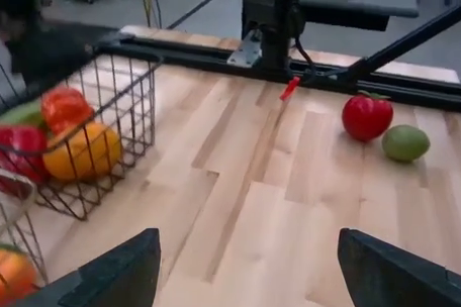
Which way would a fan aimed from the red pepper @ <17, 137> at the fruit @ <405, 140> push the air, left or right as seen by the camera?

right

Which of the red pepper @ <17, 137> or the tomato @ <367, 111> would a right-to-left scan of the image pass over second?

the red pepper

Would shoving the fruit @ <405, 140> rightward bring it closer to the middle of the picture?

no

